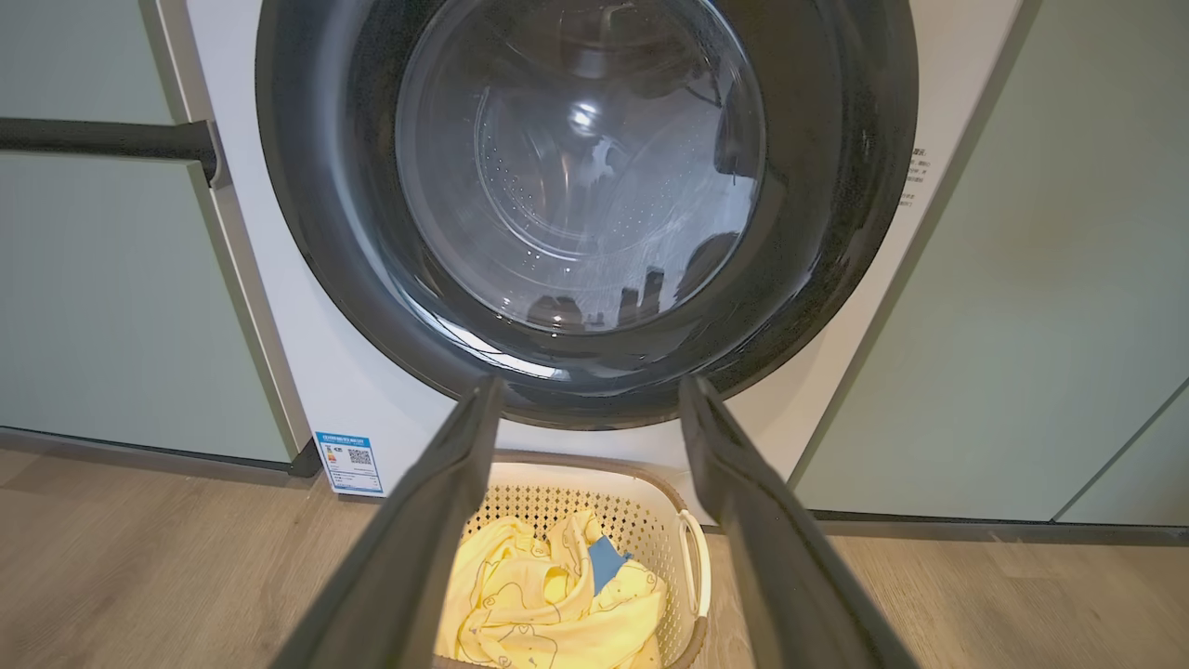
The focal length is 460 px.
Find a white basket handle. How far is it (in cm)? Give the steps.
Location: (699, 593)
Edge pixels: (688, 511), (704, 616)
Size in the image = √((704 - 688)² + (616 - 511)²) = 106 px
Actual size ≈ 10.0 cm
Distance from the camera = focal length · actual size / size in the image = 460 · 10.0 / 106 = 43.4 cm
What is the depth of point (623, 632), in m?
0.43
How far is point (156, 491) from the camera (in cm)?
61.7
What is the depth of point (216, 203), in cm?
39.4
